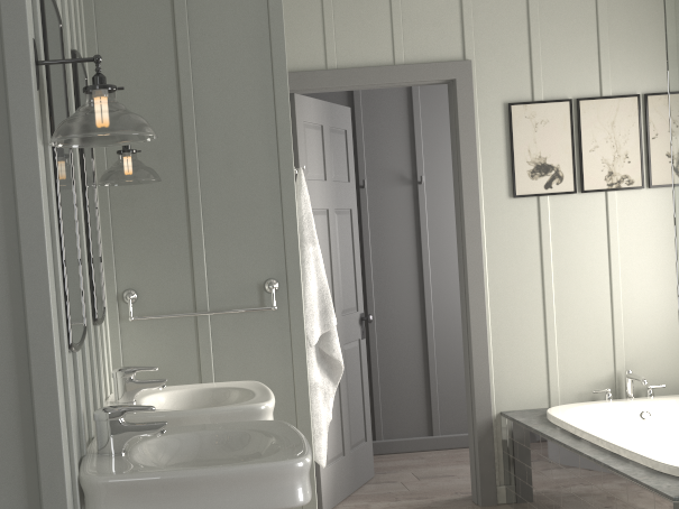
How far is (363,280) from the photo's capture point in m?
6.26

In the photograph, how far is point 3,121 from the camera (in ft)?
6.40

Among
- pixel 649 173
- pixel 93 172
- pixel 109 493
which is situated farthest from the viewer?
pixel 649 173

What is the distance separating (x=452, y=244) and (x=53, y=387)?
459 centimetres

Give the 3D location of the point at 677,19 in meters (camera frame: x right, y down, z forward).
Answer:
(1.04, -0.73, 3.30)

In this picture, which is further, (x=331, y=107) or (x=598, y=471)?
(x=331, y=107)

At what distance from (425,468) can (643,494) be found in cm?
238

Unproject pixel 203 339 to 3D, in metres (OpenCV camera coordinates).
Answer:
(-0.52, 0.32, 3.76)

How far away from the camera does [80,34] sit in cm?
332

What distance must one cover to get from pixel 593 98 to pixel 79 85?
293cm

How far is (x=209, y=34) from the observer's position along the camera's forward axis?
3.77m

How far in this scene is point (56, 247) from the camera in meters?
2.12

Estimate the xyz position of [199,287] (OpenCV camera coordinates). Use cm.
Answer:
(-53, 13, 376)

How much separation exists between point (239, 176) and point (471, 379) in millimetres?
1849

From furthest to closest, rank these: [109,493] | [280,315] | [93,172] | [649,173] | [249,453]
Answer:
[649,173] > [280,315] > [93,172] > [249,453] > [109,493]

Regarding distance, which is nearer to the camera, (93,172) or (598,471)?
(93,172)

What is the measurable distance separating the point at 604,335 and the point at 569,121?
107 centimetres

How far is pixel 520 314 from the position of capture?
5.06 metres

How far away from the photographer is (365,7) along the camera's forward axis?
4915 mm

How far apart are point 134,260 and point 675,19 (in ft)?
6.60

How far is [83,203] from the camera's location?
10.0 ft

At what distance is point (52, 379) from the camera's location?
196cm

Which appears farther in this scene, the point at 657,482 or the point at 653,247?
the point at 653,247
